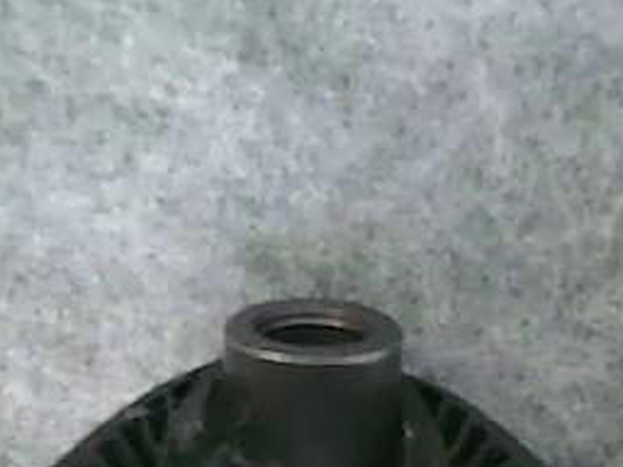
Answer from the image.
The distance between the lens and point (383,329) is 114 millimeters.
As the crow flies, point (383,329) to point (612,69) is 41 millimeters.
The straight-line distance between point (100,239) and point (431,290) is 39 millimeters.
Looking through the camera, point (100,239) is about 127 millimeters away.
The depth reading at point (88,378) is 130 millimeters.
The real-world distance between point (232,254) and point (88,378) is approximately 22 millimeters.
